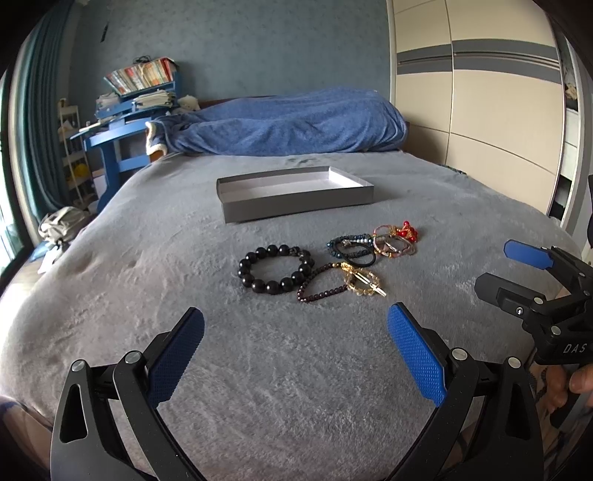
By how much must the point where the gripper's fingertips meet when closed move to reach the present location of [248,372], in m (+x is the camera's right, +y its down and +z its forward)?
(-0.036, 0.060, 0.018)

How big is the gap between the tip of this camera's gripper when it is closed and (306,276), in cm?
11.7

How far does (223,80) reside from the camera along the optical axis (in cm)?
142.7

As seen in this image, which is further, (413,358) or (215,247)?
(215,247)

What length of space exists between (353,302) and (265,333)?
0.090 metres

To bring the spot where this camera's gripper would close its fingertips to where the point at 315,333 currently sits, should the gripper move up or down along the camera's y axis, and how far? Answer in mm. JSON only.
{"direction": "down", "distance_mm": 40}

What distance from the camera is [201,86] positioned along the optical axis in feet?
4.607

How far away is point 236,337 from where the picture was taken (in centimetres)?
17.9

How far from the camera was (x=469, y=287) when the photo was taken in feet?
0.706

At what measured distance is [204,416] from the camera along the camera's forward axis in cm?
11.2

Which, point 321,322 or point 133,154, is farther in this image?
point 133,154

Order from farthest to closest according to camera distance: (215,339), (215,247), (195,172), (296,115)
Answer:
(296,115)
(195,172)
(215,247)
(215,339)

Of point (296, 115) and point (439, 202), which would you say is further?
point (296, 115)

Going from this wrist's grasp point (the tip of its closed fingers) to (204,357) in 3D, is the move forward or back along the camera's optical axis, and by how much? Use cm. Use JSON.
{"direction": "forward", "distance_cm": 2.7}

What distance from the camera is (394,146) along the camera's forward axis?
1.078 meters

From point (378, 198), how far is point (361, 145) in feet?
2.345

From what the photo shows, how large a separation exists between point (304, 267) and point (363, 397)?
152mm

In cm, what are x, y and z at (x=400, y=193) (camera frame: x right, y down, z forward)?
(25.2, -12.4, 50.7)

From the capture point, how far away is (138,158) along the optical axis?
4.765ft

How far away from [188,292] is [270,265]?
10.0cm

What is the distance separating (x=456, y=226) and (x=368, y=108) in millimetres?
969

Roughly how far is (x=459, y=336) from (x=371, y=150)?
1136 millimetres

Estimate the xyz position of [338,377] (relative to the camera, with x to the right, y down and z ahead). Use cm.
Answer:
(3.0, 9.5, 14.2)

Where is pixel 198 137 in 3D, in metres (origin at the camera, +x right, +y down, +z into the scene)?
(-0.487, -0.536, 0.972)

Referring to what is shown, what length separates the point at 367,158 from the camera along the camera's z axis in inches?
36.71

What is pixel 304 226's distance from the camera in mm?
354

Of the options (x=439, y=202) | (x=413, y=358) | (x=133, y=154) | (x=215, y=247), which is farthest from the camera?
(x=133, y=154)
